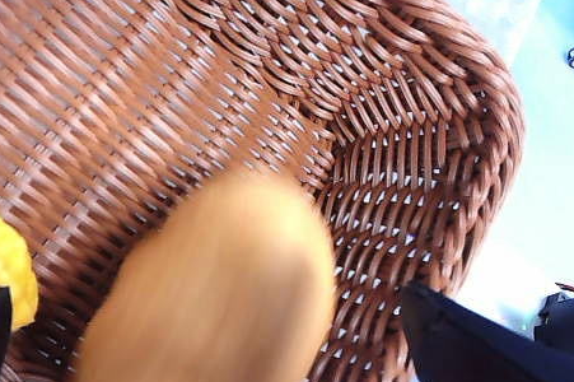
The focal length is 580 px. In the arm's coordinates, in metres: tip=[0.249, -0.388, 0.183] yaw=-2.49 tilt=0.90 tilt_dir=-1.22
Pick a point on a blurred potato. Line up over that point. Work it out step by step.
Blurred potato: pixel (205, 353)
Going straight down, the gripper lands at: (118, 378)
Error right in the image ≈ 0.028 m
Error up in the image ≈ 0.007 m
Image right, in the arm's axes = (cos(yaw), sin(yaw)) = (cos(-2.49), sin(-2.49)) = (-0.795, -0.606)
Image up, in the arm's axes = (-sin(yaw), cos(yaw)) = (0.606, -0.795)
Move = error right × image right + error up × image up = 0.028 × (-0.795, -0.606) + 0.007 × (0.606, -0.795) = (-0.018, -0.023) m
Goal = tip + move = (0.249, -0.388) + (-0.018, -0.023) = (0.231, -0.411) m
Length of the move = √((-0.018)² + (-0.023)²) = 0.029 m
Lined up before moving (within 0.02 m)? 0.029 ≥ 0.02, so no
